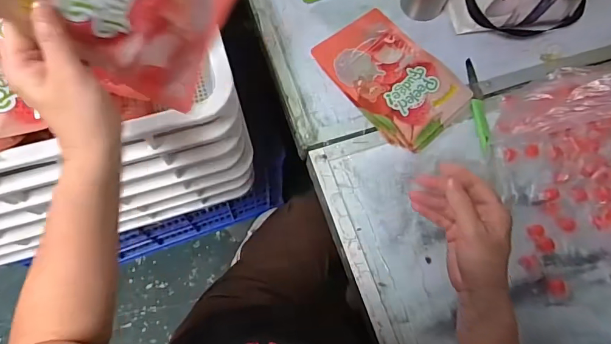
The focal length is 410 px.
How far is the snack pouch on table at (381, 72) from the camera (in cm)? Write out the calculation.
Opposite edges: (343, 27), (442, 132)
Physical span ~ 24.8 cm
Span in pixels = sqrt((442 - 343)**2 + (132 - 27)**2) = 144 px
Distance from the camera = focal length * physical span / span in pixels = 410 * 24.8 / 144 = 70.6 cm
